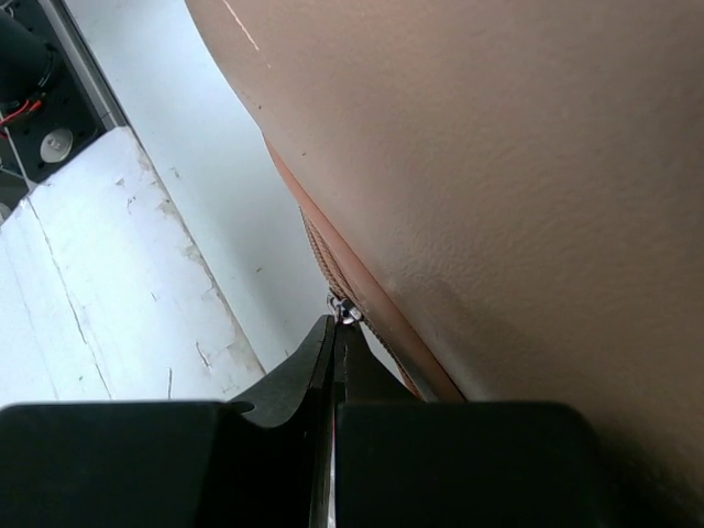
Input: Depth reading at the spot at pixel 138,312?
Output: ~28.2 cm
Input: For this image, is the spot at pixel 222,120 less than 52 cm away from the camera?
Output: yep
Input: I need to know which of the spot at pixel 161,194 and the spot at pixel 301,407 is farther from the camera.
Output: the spot at pixel 161,194
Input: If I'm looking through this camera, how far away is the spot at pixel 189,117?
Output: ~31.5 cm
